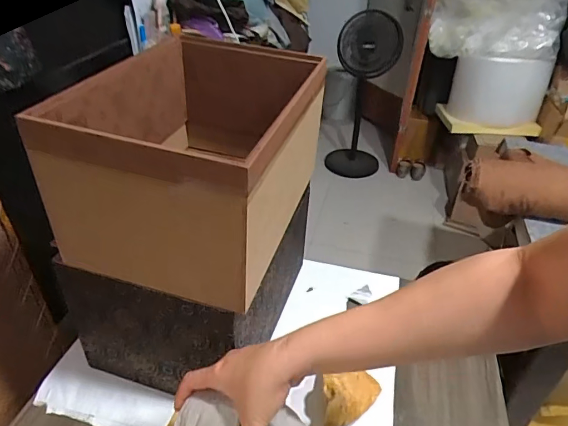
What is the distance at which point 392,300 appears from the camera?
1.235ft

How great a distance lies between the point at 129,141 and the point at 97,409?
0.448m

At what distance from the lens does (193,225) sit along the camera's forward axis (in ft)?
1.458

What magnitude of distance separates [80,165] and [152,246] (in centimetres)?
11.4

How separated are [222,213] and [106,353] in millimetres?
379

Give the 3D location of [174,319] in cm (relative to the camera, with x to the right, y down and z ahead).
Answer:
(-13.9, 13.6, 54.7)

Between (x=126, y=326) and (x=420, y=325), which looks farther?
(x=126, y=326)

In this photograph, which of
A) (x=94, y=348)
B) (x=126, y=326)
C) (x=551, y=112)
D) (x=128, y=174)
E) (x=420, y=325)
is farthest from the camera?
(x=551, y=112)

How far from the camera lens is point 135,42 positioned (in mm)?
1095

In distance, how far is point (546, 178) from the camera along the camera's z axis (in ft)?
3.577

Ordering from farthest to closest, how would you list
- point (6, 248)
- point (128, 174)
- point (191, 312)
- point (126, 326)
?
point (6, 248), point (126, 326), point (191, 312), point (128, 174)

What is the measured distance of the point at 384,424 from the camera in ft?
1.992

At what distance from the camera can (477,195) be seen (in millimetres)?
1063

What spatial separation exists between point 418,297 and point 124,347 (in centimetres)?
45.1

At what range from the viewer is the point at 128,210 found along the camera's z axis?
0.461m

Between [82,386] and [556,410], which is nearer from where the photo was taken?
[82,386]

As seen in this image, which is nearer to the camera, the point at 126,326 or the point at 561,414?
the point at 126,326

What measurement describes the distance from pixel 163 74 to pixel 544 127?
8.194ft

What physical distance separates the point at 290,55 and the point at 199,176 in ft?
1.100

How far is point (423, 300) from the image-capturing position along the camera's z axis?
1.173 ft

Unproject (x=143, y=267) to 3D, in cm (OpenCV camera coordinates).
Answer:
(-16.7, 6.4, 50.7)

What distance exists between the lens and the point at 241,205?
1.321ft

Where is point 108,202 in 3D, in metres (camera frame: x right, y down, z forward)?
(-0.189, -0.012, 0.464)
